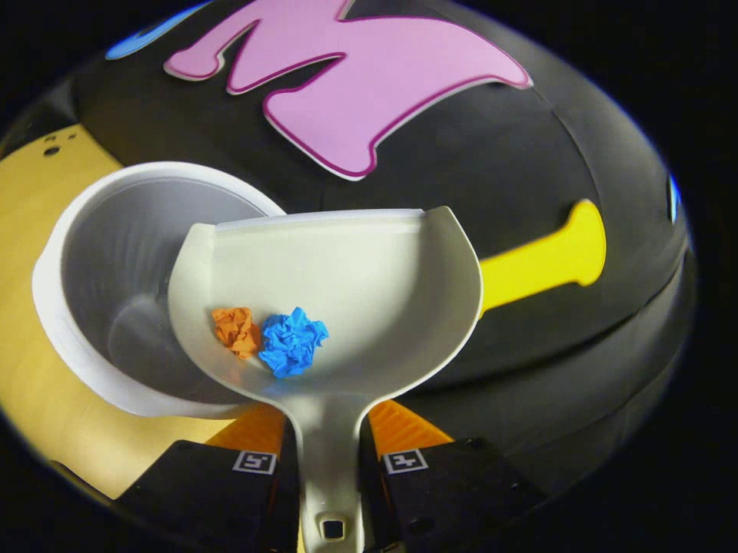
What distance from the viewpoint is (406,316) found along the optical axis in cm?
16.9

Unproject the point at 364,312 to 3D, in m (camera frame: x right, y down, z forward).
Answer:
(-0.003, 0.028, 0.168)

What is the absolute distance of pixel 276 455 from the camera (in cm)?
6.1

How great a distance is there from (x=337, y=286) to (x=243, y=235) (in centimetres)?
9.0

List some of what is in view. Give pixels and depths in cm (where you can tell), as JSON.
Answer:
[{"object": "garbage bin", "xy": [86, 339]}, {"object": "paper wads", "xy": [271, 339], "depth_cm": 14.2}, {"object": "dustpan", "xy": [333, 300], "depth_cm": 16.9}]

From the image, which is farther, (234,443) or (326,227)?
(326,227)

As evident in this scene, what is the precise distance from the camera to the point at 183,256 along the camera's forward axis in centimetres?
14.3

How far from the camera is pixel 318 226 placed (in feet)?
0.598

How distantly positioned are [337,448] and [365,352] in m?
0.079

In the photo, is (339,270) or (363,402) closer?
(363,402)

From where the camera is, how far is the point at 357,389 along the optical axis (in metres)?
0.128

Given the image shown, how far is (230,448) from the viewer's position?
58 mm

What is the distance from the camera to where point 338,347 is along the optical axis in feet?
0.512

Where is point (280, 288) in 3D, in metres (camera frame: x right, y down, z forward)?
(-0.063, 0.010, 0.169)

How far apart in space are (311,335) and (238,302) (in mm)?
63

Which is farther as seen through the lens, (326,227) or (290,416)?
(326,227)

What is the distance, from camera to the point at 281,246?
17.7cm

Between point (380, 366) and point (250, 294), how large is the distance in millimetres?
109
